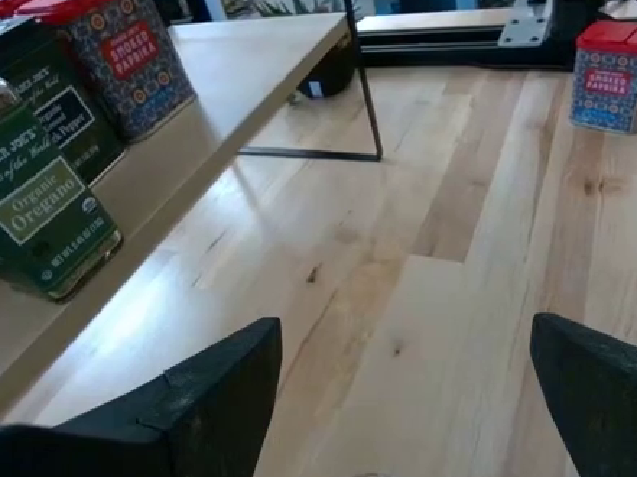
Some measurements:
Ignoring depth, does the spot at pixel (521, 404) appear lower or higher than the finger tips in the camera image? The spot at pixel (521, 404) is lower in the camera image.
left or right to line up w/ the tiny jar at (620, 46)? Right, I think.
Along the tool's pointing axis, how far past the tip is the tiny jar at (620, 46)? Roughly 329 mm ahead of the tips.
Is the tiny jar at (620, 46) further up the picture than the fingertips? Yes.
